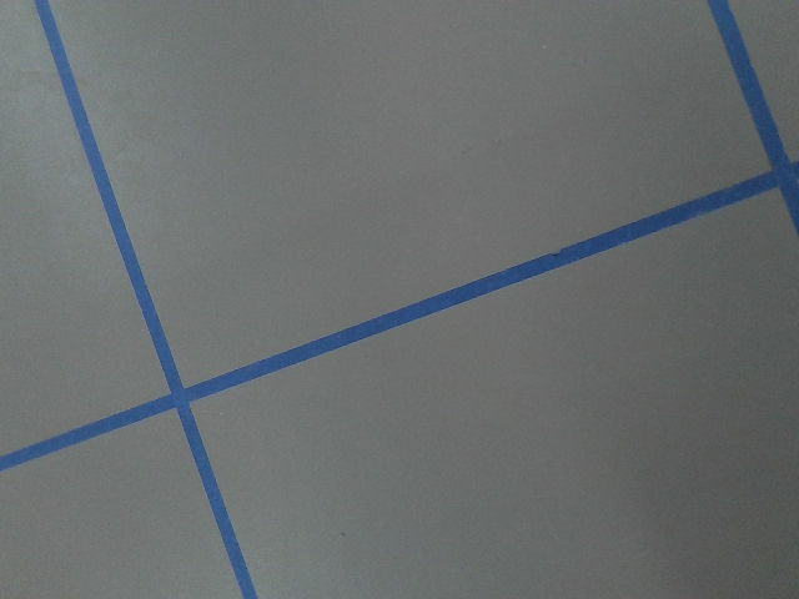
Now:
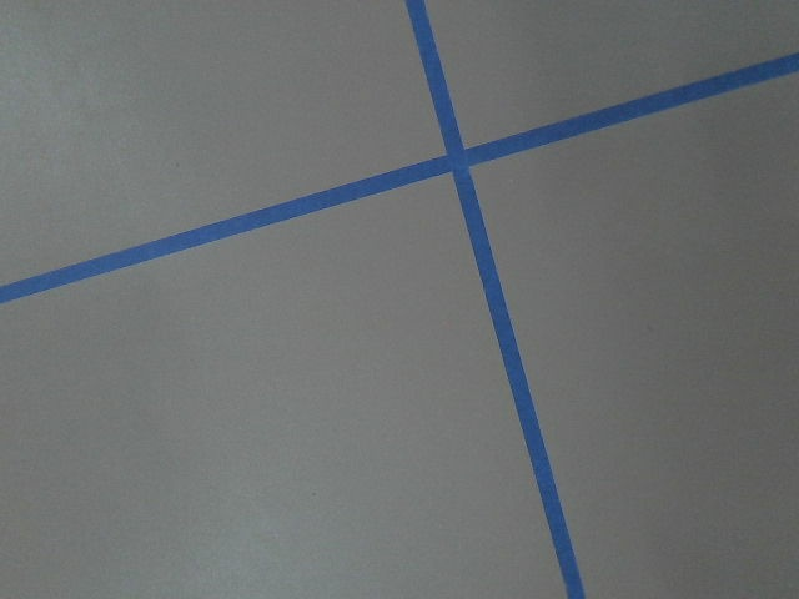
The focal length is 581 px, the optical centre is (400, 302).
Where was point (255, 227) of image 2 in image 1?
[36, 457]
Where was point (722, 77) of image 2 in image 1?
[380, 320]
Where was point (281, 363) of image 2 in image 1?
[65, 565]
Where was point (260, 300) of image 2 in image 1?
[45, 514]
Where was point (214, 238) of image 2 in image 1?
[7, 467]
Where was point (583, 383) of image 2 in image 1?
[296, 580]
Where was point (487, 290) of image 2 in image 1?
[213, 503]
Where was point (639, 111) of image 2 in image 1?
[317, 351]
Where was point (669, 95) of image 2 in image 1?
[339, 337]
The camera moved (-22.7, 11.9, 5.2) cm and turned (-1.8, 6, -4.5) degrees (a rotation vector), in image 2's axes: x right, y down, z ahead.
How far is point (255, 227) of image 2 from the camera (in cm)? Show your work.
Same point in image 1: (36, 457)
Lens distortion: small
With the camera's turn undone = (36, 457) rotated by (1.8, -6, 4.5) degrees = (-63, 415)
Disparity in x = -63 - 255 = -318 px
Pixels from centre = -63 - 400 = -463 px
Depth = (focal length * move right - pixels from centre * move ahead) / disparity = (581 * (-22.7) - (-463) * 5.2) / (-318) = (-13188.7 - (-2407.6)) / (-318) = -10781.1 / (-318) = 33.9 cm
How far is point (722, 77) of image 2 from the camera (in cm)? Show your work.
Same point in image 1: (380, 320)
Lens distortion: small
With the camera's turn undone = (380, 320) rotated by (1.8, -6, 4.5) degrees = (318, 298)
Disparity in x = 318 - 722 = -404 px
Pixels from centre = 318 - 400 = -82 px
Depth = (focal length * move right - pixels from centre * move ahead) / disparity = (581 * (-22.7) - (-82) * 5.2) / (-404) = (-13188.7 - (-426.4)) / (-404) = -12762.3 / (-404) = 31.6 cm
